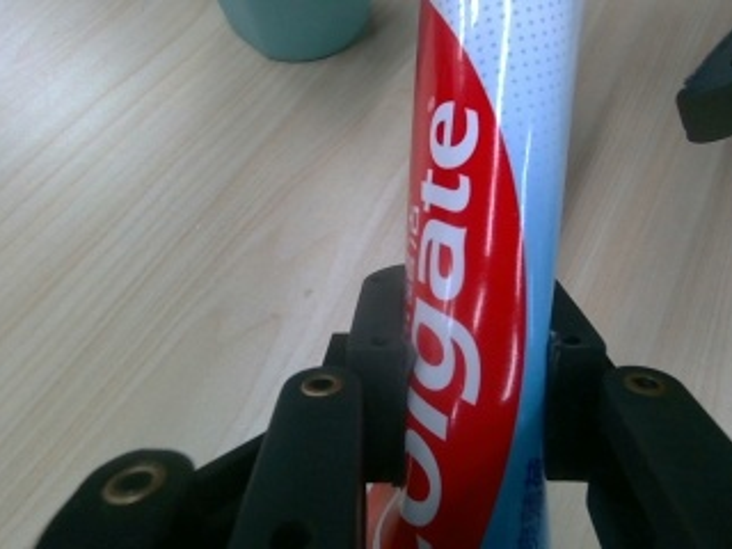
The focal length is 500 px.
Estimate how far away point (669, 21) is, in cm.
26.5
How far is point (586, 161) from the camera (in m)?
0.22
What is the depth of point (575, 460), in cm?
8.0
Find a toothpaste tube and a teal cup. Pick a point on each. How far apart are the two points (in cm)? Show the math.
Toothpaste tube: at (499, 46), depth ≈ 7.0 cm
Teal cup: at (296, 28), depth ≈ 22.4 cm
Difference across the image ≈ 10.2 cm
Depth difference = 22.4 - 7.0 = 15.4 cm
Total distance = √(difference across the image² + depth difference²) = √(10.2² + 15.4²) = 18.5 cm
